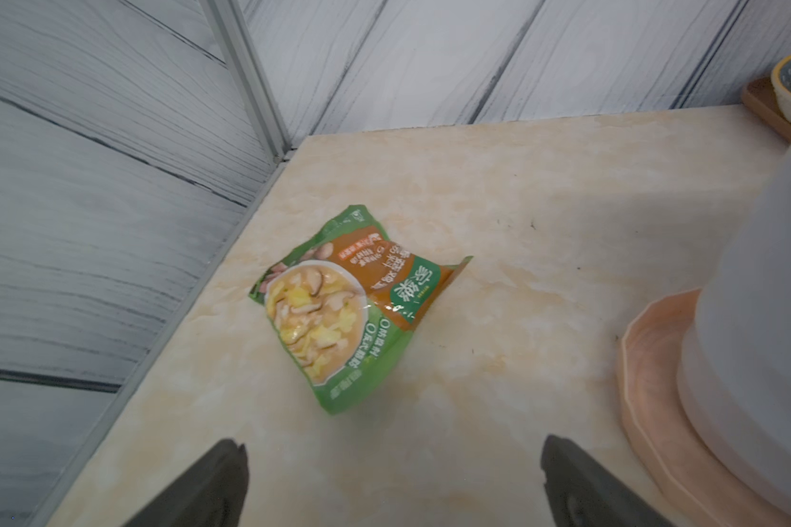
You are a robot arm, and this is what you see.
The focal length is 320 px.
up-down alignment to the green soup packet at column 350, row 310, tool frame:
down: 3.4cm
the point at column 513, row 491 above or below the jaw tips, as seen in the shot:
below
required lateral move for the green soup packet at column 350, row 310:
left
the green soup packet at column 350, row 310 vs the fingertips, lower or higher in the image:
higher
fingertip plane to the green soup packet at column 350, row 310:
11.8cm
